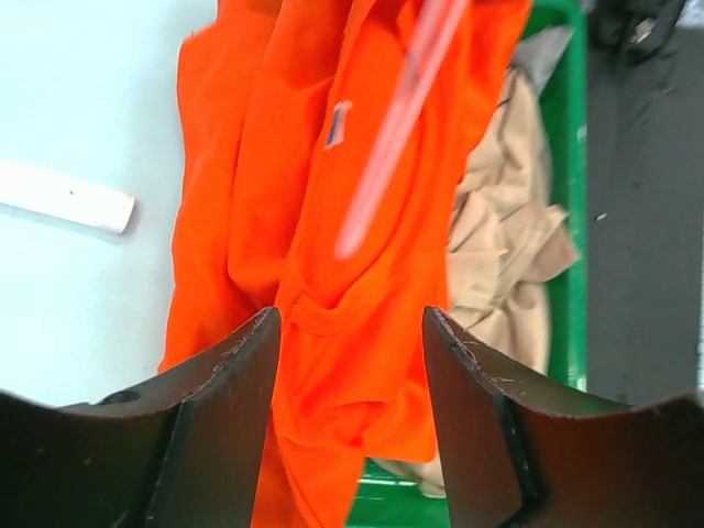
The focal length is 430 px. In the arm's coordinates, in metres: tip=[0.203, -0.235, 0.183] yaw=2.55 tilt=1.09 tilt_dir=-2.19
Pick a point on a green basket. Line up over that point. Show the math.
Green basket: at (387, 503)
Going straight down, the gripper lands at: (346, 330)
Error right in the picture ≈ 0.027 m
Error up in the picture ≈ -0.103 m
Picture right, in the arm's axes = (cos(yaw), sin(yaw)) = (cos(2.55), sin(2.55)) = (-0.830, 0.558)
Picture up, in the arm's axes = (-sin(yaw), cos(yaw)) = (-0.558, -0.830)
Move = error right * picture right + error up * picture up = 0.027 * (-0.830, 0.558) + (-0.103) * (-0.558, -0.830) = (0.035, 0.101) m
Target = tip + move = (0.203, -0.235) + (0.035, 0.101) = (0.238, -0.134) m
Distance to move = sqrt(0.035^2 + 0.101^2) = 0.107 m
Lined up before the move (within 0.02 m)? 0.107 >= 0.02, so no
